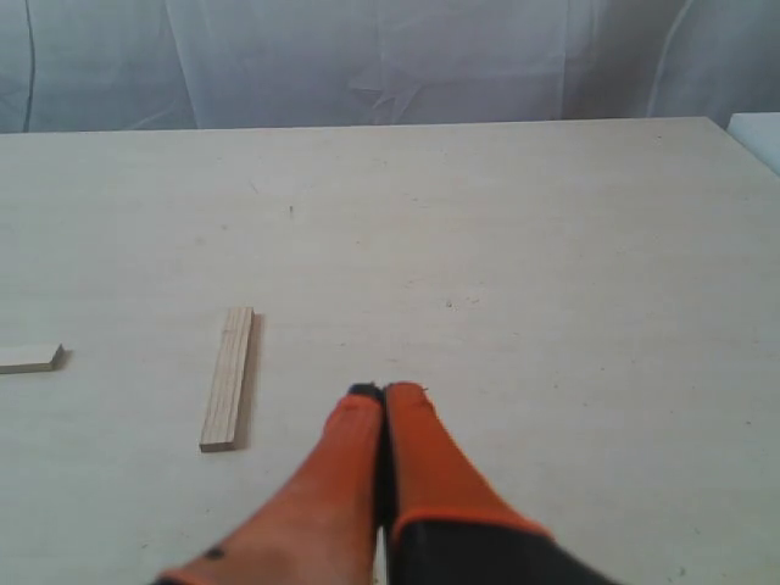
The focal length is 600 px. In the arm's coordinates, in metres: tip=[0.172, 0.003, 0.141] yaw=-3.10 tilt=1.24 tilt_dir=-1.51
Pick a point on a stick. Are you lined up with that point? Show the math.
Stick: at (228, 377)
Where the gripper would land if lowered straight down: below the picture
Gap right in the picture ≈ -0.099 m
Gap up in the picture ≈ 0.161 m
Picture right, in the arm's axes = (cos(yaw), sin(yaw)) = (cos(-3.10), sin(-3.10)) = (-0.999, -0.042)
Picture up, in the arm's axes = (-sin(yaw), cos(yaw)) = (0.042, -0.999)
Move = gap right × picture right + gap up × picture up = -0.099 × (-0.999, -0.042) + 0.161 × (0.042, -0.999) = (0.106, -0.157) m
Target = tip + move = (0.172, 0.003) + (0.106, -0.157) = (0.278, -0.154) m
Length of the move = √(0.106² + (-0.157)²) = 0.189 m
Lined up (within 0.02 m)? 0.189 ≥ 0.02, so no
